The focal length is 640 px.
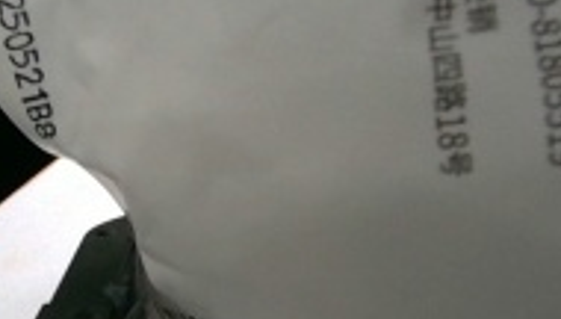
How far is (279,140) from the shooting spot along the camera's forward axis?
0.07 m

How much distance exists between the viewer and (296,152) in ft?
0.22

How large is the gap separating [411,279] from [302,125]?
0.02m

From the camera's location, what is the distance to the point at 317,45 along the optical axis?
0.07m

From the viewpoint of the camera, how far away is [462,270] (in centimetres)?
6.2

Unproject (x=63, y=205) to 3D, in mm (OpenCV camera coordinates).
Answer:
(-154, 32, 441)

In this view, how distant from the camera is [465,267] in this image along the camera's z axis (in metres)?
0.06

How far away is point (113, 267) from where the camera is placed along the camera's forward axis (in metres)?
0.09

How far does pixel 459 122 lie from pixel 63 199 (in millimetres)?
428

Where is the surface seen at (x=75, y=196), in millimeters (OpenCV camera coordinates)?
(-148, 26, 449)

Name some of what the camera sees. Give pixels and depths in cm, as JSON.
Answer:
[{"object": "white printed bag", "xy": [476, 125], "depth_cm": 6.1}]

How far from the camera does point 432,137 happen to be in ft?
0.20

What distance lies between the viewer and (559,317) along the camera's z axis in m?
0.06

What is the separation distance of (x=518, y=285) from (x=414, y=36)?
25 millimetres
